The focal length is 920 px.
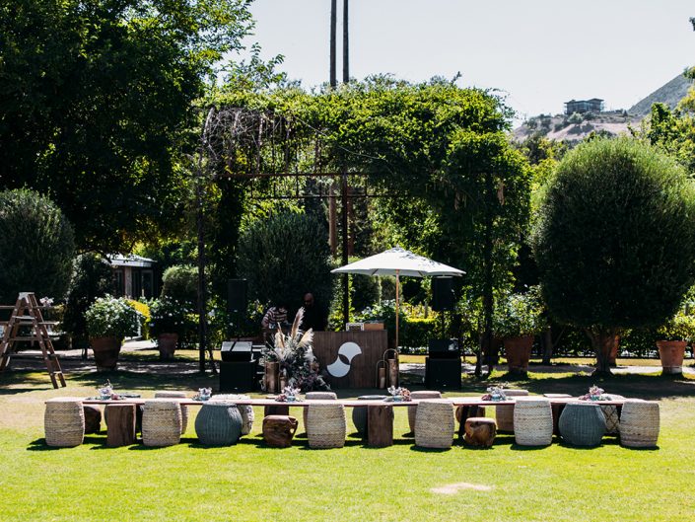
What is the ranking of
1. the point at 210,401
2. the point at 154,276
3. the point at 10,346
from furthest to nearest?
1. the point at 154,276
2. the point at 10,346
3. the point at 210,401

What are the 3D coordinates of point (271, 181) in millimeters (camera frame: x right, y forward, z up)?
(-1649, 20078, 1735)

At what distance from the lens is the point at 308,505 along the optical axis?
6.88m

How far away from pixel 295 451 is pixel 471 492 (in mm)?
2517

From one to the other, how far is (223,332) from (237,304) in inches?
119

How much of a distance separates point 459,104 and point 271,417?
34.1 ft

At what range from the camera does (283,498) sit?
7.09 m

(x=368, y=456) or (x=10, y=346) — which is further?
(x=10, y=346)

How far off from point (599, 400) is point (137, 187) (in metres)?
12.7

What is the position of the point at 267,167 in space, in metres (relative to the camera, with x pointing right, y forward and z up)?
(-1.70, 19.64, 1.99)

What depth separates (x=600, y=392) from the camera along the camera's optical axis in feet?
33.3

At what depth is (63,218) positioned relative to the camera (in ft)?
58.0

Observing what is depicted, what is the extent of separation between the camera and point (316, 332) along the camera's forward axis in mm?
15438

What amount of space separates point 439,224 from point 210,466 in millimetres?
11183

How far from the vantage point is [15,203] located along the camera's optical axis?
55.5ft

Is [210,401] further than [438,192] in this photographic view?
No

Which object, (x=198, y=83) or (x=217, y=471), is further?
(x=198, y=83)

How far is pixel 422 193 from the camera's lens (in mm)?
17969

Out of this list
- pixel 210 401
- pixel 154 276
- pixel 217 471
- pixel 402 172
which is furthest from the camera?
pixel 154 276

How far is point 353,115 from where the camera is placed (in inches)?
734

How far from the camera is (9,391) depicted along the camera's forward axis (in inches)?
568

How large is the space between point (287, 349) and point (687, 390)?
21.5ft

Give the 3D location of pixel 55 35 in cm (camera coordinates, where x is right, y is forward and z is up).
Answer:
(-573, 1816, 443)
